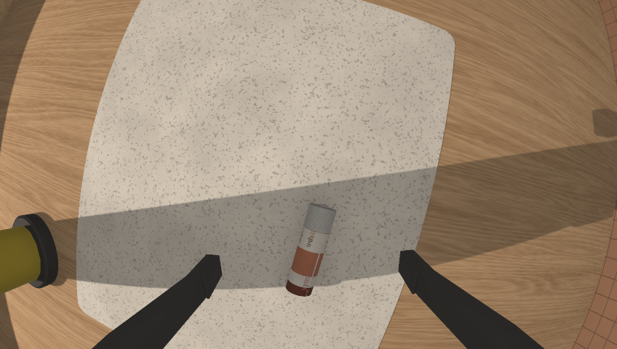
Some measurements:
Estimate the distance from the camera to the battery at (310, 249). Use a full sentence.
The picture puts the battery at (310, 249) at a depth of 19.2 centimeters.

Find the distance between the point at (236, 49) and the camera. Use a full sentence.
In this image, the depth of the point at (236, 49) is roughly 21.1 centimeters.

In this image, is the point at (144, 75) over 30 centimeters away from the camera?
No.

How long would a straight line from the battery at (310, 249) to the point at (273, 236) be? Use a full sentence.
The straight-line distance between the battery at (310, 249) and the point at (273, 236) is 3.6 centimeters.

